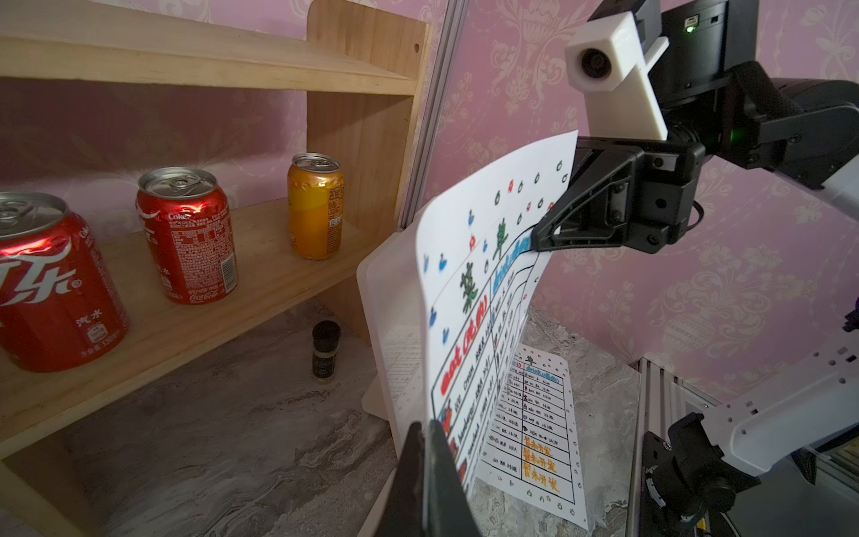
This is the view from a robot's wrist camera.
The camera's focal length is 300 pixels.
Input: Does the orange can at column 314, row 174 fit in 8.1cm of space side to side?
Output: Yes
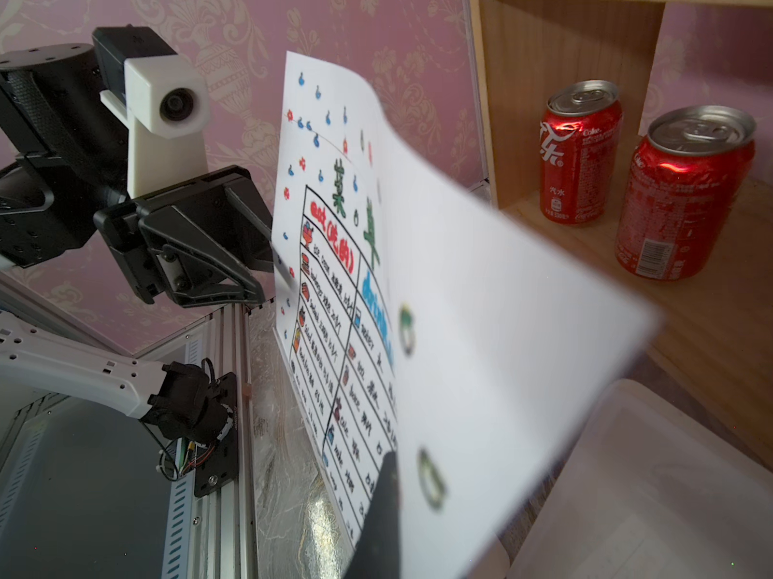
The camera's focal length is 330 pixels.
Input: Does the red cola can at column 582, row 121 fit in 3cm of space side to side?
Output: No
